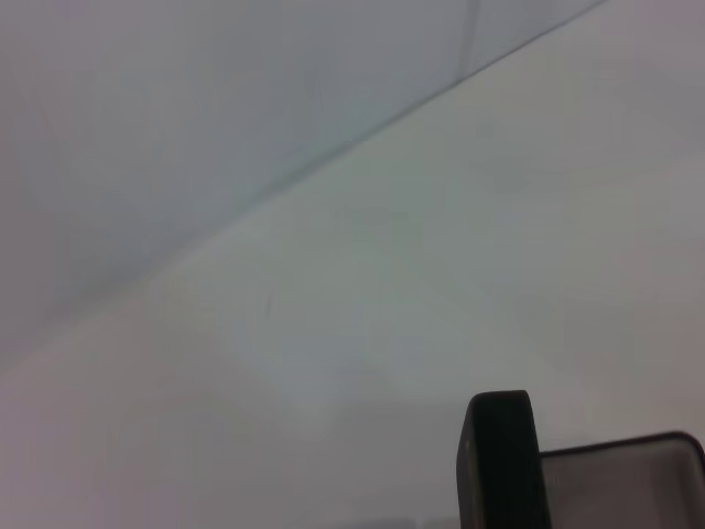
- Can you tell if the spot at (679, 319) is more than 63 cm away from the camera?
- nope
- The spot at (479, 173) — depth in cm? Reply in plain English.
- Estimated at 47.0 cm.
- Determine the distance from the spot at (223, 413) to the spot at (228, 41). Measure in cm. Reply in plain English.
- 19.2 cm or so.
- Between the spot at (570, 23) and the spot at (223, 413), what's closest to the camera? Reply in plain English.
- The spot at (223, 413) is the nearer one.
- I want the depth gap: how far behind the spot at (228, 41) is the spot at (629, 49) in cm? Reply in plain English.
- The gap is 27.5 cm.
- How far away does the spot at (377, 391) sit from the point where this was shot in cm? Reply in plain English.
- About 36.8 cm from the camera.
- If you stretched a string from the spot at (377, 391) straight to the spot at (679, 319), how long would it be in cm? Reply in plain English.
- Just about 18.1 cm.
